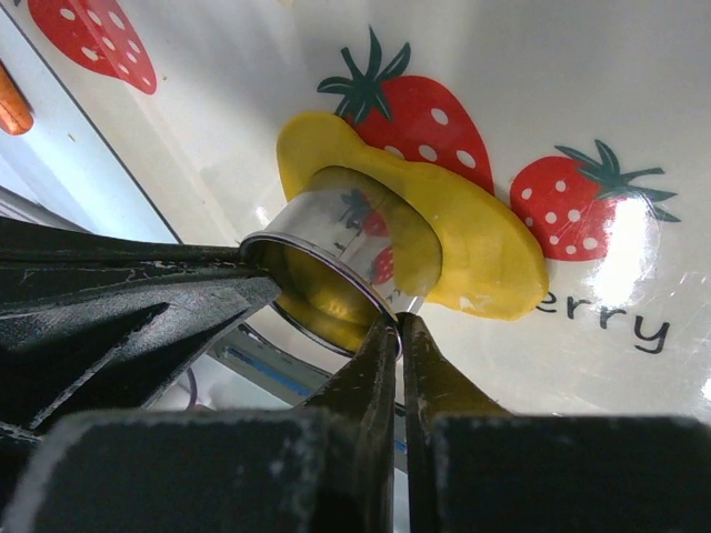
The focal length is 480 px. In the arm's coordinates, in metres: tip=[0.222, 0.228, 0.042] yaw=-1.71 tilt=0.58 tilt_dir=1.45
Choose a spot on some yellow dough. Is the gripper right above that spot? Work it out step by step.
Yellow dough: pixel (491, 285)
Where the gripper would land: (427, 289)
Gap right in the picture ≈ 0.018 m
Gap up in the picture ≈ 0.008 m
Picture right, in the arm's axes = (cos(yaw), sin(yaw)) = (cos(-1.71), sin(-1.71)) = (-0.139, -0.990)
Picture up, in the arm's axes = (-sin(yaw), cos(yaw)) = (0.990, -0.139)
Move = gap right × picture right + gap up × picture up = 0.018 × (-0.139, -0.990) + 0.008 × (0.990, -0.139) = (0.005, -0.019) m
Goal = tip + move = (0.222, 0.228) + (0.005, -0.019) = (0.227, 0.209) m
Distance to move = √(0.005² + (-0.019)²) = 0.01965 m
Lined up (within 0.02 m)? 0.01965 < 0.02, so yes
